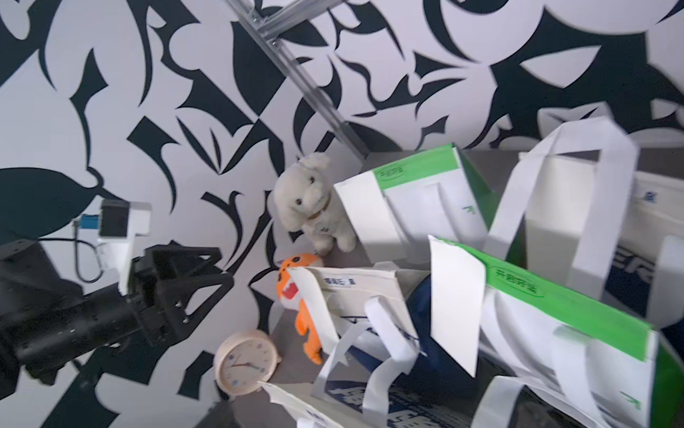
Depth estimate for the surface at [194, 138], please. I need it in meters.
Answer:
0.813 m
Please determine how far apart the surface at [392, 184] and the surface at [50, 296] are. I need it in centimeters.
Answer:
39.2 cm
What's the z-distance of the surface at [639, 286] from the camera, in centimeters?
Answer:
28.7 cm
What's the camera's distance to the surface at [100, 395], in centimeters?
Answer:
75.7 cm
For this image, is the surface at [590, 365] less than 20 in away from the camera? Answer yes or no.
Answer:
Yes
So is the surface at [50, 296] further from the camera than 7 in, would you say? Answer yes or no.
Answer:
Yes
